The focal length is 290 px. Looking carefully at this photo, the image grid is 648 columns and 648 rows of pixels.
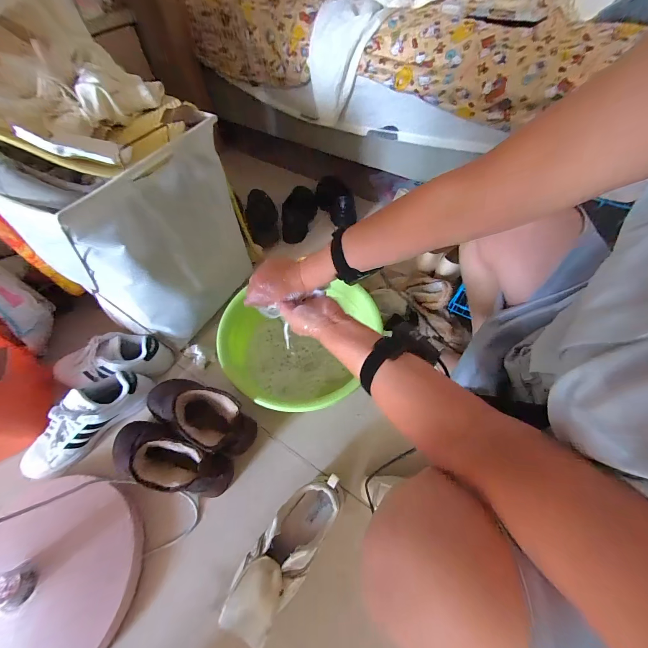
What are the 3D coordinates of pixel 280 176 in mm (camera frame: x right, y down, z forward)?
(-194, -658, 1294)

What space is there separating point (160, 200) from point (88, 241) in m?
0.145

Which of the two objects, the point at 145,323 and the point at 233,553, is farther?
the point at 145,323

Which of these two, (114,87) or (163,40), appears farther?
(163,40)

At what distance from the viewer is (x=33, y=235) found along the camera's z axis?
1.610 ft

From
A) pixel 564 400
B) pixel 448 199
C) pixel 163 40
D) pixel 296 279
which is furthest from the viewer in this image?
pixel 163 40

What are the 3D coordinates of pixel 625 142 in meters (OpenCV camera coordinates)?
(0.210, -0.127, 0.203)

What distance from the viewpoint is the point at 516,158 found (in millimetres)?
257

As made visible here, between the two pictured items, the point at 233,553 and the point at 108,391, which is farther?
the point at 108,391

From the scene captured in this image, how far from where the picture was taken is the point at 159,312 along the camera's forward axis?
0.661 meters

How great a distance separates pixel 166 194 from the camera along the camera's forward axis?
55.3cm

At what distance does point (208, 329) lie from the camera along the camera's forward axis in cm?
80.6

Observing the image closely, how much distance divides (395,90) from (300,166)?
0.553m

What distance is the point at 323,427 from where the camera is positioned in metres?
0.663

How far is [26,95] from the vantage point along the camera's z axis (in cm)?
49.9

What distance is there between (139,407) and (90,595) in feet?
1.097

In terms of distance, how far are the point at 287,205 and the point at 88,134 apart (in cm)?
59.7

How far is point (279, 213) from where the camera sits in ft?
3.317

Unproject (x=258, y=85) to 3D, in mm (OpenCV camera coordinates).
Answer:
(-229, -839, 1022)

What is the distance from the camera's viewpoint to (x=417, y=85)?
0.717m

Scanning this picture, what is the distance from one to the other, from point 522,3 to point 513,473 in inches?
45.70

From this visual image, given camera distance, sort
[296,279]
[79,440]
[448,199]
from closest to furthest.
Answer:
[448,199], [296,279], [79,440]

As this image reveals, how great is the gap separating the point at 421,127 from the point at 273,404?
0.859m
